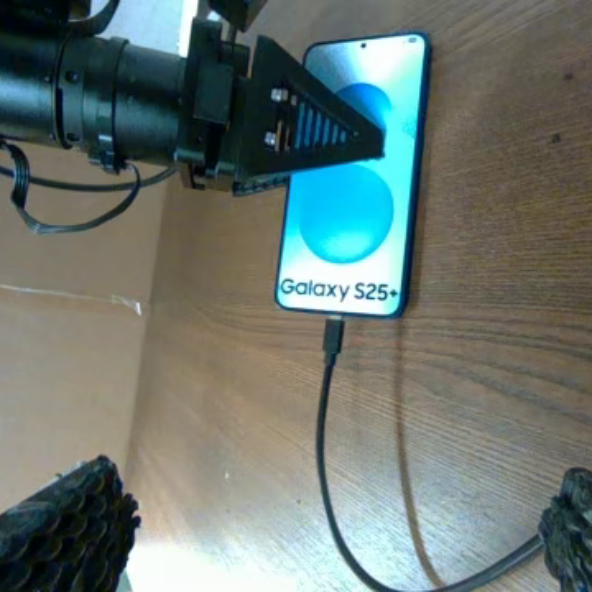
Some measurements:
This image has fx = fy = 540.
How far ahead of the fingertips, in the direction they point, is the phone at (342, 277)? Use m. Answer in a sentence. The remaining forward travel before the fingers are even with the phone at (342, 277) is 0.203 metres.
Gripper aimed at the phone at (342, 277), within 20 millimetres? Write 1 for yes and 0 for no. 0
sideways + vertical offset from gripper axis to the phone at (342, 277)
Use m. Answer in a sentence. Aligning the claw with the phone at (342, 277) in the gripper's frame takes 0.002 metres left and 0.044 metres down.
